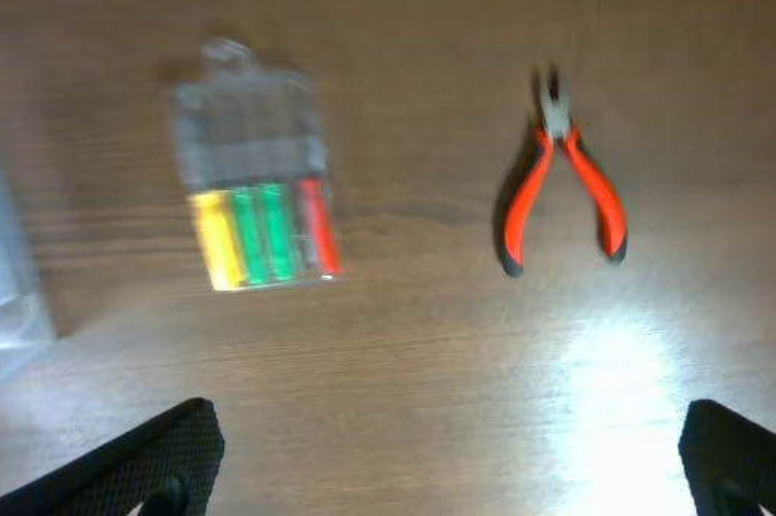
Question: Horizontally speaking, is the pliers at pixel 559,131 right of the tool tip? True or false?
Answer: True.

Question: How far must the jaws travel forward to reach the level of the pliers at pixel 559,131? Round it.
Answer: About 19cm.

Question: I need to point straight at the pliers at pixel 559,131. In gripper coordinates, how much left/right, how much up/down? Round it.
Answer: 6cm to the right; 2cm up.

